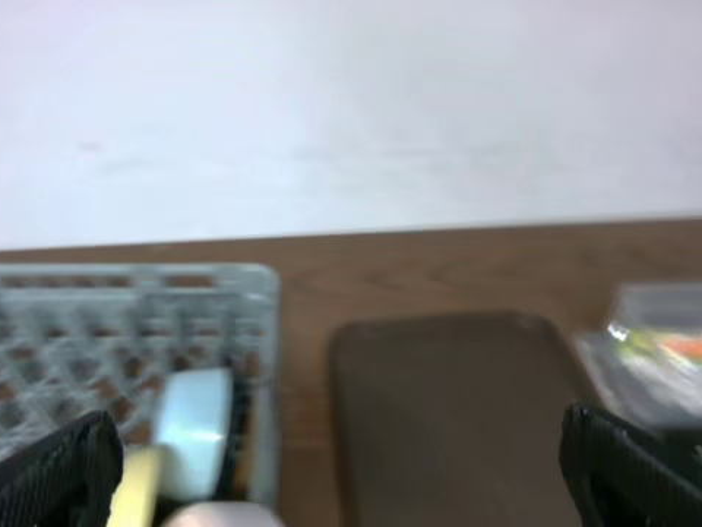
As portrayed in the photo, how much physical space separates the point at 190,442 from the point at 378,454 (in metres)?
0.208

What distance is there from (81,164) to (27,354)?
0.250 metres

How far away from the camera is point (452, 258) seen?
72.3cm

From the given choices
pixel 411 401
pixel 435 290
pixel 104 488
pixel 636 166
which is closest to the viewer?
pixel 104 488

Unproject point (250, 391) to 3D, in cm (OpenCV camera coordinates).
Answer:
(-11.0, 14.0, 51.6)

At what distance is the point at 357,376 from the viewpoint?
55.9 cm

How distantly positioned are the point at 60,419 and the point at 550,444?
518mm

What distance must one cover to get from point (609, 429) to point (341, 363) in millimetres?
501

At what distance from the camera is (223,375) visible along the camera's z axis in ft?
1.344

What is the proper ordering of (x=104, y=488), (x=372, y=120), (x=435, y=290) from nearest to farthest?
1. (x=104, y=488)
2. (x=372, y=120)
3. (x=435, y=290)

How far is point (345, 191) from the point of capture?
0.697 meters

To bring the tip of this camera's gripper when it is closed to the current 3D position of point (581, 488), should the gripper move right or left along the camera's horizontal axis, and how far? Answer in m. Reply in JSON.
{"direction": "right", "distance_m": 0.048}

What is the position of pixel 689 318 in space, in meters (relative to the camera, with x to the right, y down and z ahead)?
(0.410, 0.067, 0.588)

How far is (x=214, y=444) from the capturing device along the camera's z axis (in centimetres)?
36.7

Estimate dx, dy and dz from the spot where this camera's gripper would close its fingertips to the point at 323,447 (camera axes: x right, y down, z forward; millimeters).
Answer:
(-24, 158, 400)

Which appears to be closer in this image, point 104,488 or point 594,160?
point 104,488

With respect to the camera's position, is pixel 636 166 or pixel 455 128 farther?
pixel 636 166

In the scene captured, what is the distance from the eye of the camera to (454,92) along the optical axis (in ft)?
2.006

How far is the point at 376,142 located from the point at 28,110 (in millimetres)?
434

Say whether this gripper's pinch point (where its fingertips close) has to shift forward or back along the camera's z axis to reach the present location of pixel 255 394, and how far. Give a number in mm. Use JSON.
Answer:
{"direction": "forward", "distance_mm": 418}

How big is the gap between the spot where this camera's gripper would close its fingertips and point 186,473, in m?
0.318

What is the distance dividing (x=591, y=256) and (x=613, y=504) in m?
0.738

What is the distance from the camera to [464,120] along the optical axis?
0.642 meters

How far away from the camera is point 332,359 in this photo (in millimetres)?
575

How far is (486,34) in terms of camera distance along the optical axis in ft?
1.855

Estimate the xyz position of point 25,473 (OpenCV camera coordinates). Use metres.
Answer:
(-0.046, 0.030, 0.065)

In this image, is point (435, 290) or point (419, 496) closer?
point (419, 496)
